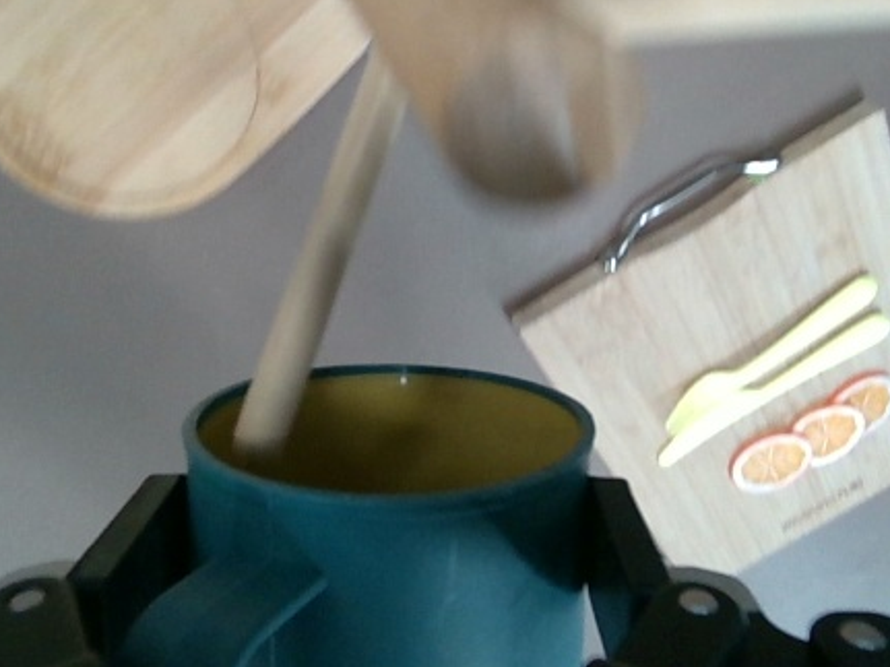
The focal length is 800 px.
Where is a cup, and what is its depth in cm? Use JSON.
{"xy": [385, 573], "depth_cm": 11.8}
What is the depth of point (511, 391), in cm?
17.6
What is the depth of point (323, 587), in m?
0.12
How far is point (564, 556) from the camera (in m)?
0.14
